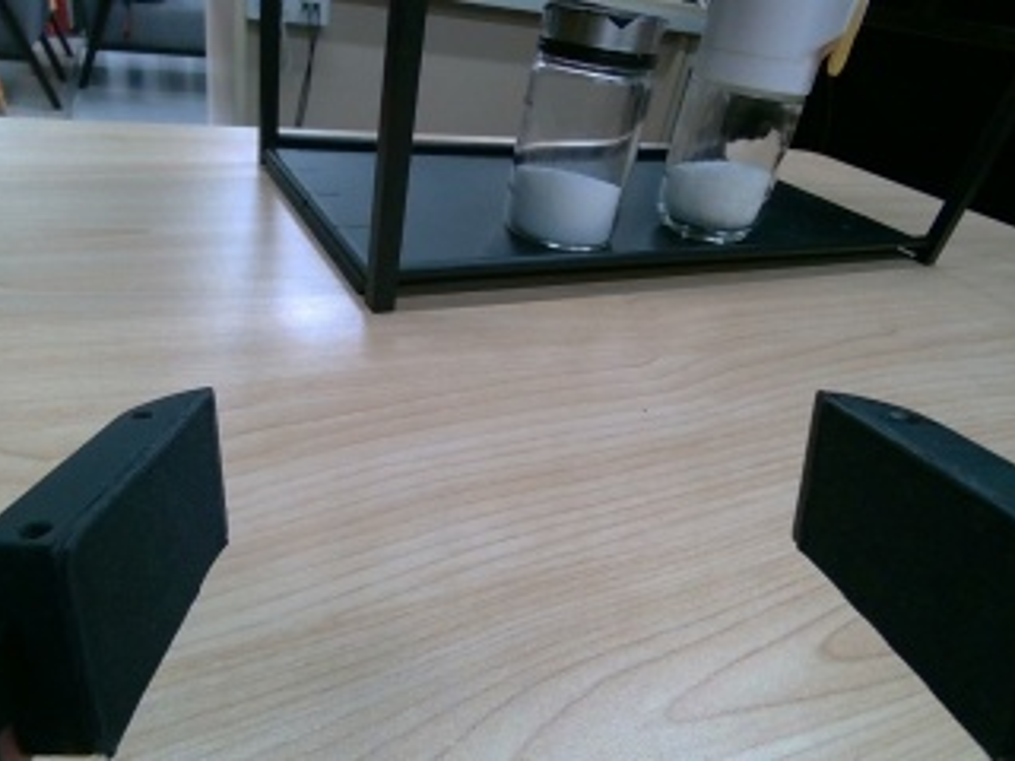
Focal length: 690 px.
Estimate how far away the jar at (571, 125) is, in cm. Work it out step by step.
Physical span: about 5.6 cm
Endpoints: (525, 115), (639, 140)
Span in the image = sqrt((639 - 525)^2 + (140 - 115)^2) = 117 px
Depth = focal length * physical span / span in the image = 690 * 5.6 / 117 = 33.0 cm
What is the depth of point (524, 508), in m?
0.196
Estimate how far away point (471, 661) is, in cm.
15.2
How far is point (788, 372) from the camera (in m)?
0.290
